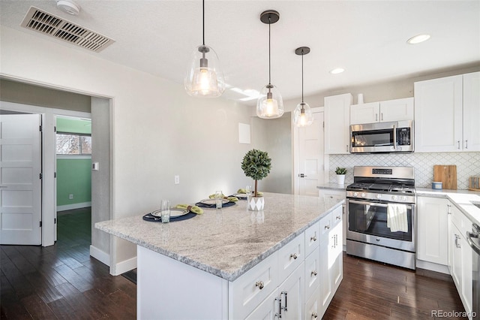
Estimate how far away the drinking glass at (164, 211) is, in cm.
154.2
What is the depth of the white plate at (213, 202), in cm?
212.1
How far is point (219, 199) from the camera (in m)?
1.993
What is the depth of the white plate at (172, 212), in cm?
172.9
